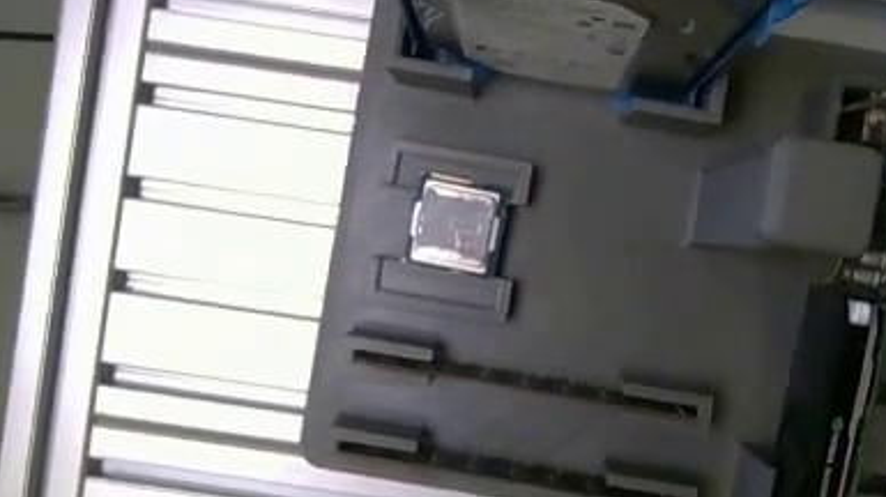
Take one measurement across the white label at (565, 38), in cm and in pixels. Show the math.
Real size ≈ 5.9 cm
Edge pixels: (454, 18), (635, 51)
Size in the image = √((635 - 454)² + (51 - 18)²) = 184 px
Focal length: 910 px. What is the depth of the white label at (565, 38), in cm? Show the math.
Depth = focal length · real size / size in the image = 910 · 5.9 / 184 = 29.2 cm
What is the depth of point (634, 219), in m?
0.369
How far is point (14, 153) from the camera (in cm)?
114.9
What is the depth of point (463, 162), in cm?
35.9
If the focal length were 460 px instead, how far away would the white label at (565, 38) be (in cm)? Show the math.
Depth = focal length · real size / size in the image = 460 · 5.9 / 184 = 14.8 cm
